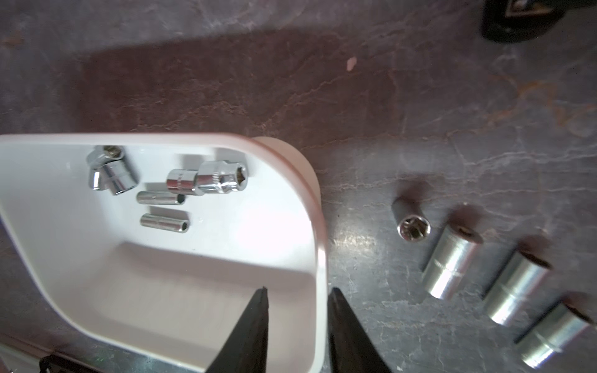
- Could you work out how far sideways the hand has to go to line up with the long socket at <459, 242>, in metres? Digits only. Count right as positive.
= 0.101
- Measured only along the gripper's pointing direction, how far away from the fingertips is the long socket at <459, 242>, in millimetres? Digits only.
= 39
